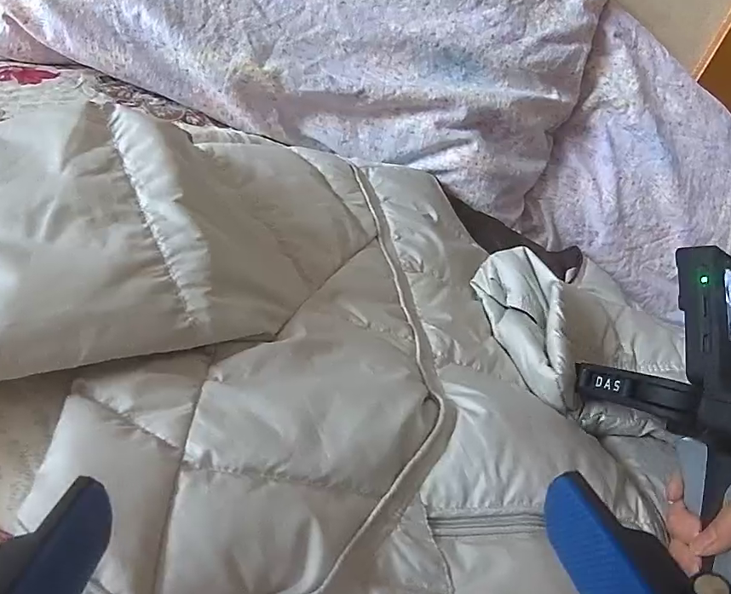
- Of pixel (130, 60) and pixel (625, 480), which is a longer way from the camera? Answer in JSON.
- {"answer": "pixel (130, 60)"}
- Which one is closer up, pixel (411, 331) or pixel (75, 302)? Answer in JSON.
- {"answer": "pixel (75, 302)"}
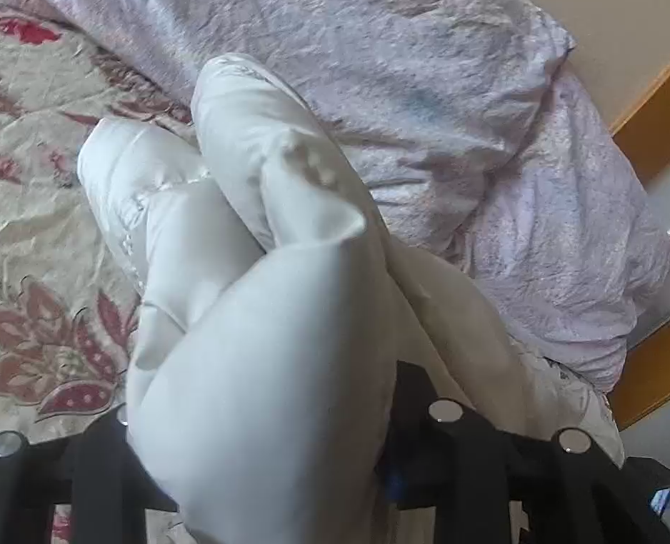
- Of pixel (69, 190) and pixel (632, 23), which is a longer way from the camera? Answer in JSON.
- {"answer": "pixel (632, 23)"}
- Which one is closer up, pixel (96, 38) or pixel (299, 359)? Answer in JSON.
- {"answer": "pixel (299, 359)"}
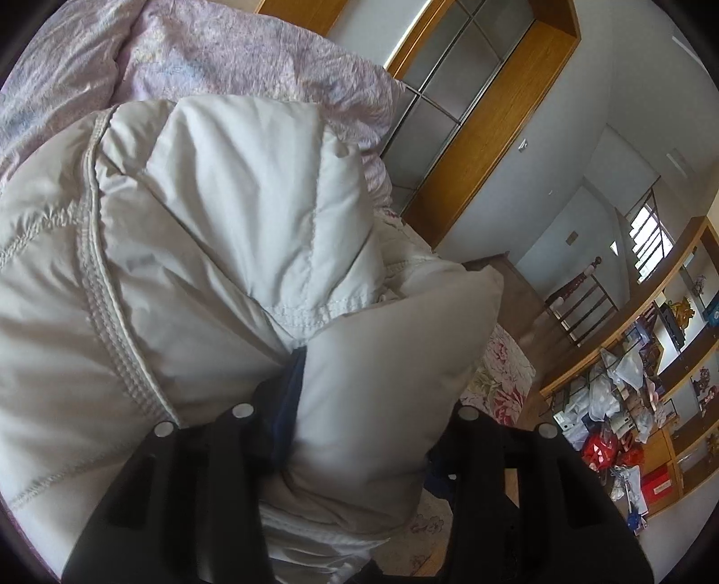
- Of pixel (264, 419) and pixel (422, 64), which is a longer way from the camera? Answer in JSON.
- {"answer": "pixel (422, 64)"}
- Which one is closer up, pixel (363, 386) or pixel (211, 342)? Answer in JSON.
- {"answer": "pixel (363, 386)"}
